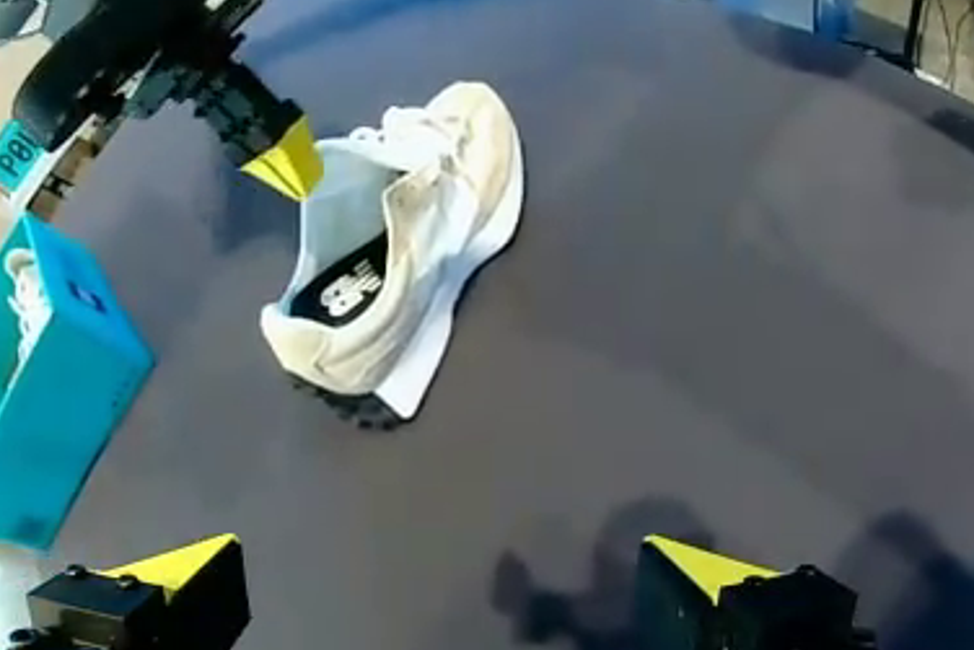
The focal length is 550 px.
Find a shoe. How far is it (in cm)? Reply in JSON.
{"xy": [415, 198], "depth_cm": 33.5}
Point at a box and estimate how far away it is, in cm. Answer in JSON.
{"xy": [24, 431], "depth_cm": 44.0}
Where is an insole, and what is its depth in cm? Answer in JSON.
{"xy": [340, 293], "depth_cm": 35.9}
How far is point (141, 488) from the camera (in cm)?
47.7
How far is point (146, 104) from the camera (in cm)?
23.8
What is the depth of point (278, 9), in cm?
82.2
